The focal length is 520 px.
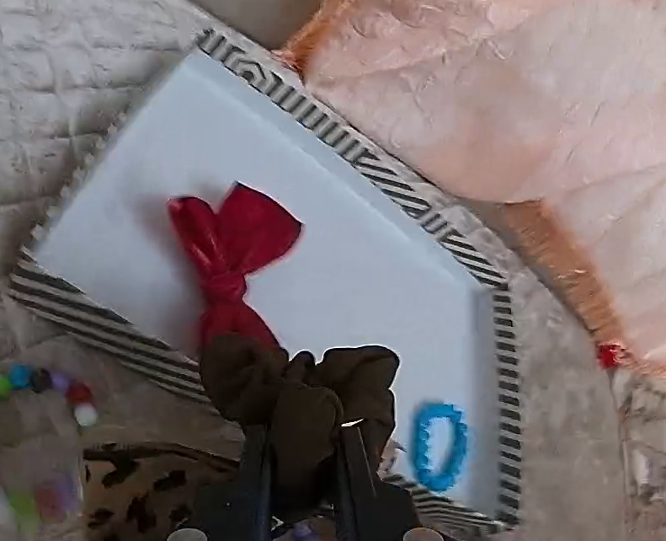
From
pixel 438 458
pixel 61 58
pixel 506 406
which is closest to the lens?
pixel 61 58

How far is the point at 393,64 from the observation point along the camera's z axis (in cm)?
44.3

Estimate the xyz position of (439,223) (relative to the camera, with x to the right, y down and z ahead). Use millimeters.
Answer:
(87, -39, 420)

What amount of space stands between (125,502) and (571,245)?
0.582 metres

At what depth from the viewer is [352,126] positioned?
48.4 cm

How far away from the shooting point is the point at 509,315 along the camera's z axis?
432mm

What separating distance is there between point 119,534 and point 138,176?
208 mm

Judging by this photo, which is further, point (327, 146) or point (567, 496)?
point (567, 496)

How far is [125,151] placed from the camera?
0.881 ft

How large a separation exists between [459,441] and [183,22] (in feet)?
1.299

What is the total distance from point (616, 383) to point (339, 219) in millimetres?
642

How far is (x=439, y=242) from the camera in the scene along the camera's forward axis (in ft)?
1.417

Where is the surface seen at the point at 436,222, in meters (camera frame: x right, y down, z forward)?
(0.085, -0.040, 0.420)

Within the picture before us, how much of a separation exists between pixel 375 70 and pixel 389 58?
0.058 ft

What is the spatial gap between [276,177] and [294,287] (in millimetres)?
85

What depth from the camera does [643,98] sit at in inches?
18.79

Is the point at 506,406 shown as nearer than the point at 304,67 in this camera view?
Yes

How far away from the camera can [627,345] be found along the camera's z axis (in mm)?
753

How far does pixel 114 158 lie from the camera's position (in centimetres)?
26.1

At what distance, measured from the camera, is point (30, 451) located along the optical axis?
0.552ft

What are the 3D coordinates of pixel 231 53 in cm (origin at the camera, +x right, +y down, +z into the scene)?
(-6.7, -15.2, 33.4)

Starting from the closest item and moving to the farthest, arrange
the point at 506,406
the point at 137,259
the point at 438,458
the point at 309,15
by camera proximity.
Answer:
the point at 137,259 < the point at 438,458 < the point at 506,406 < the point at 309,15

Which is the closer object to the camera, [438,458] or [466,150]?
[438,458]
